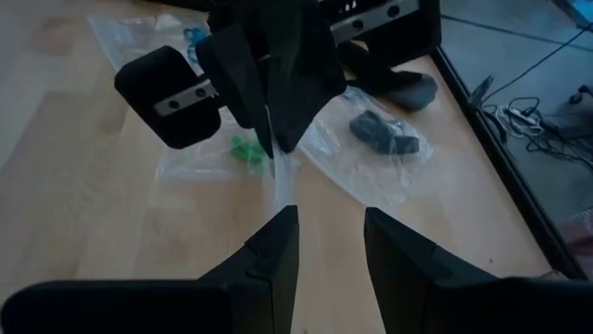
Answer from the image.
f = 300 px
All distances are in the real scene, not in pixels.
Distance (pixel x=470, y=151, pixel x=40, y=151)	55 cm
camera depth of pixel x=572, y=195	164 cm
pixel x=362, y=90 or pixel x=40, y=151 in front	pixel x=40, y=151
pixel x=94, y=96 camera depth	34 cm
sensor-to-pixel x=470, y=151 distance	47 cm
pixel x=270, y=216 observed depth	31 cm
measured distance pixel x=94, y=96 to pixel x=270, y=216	25 cm
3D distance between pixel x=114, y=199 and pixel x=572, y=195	216 cm
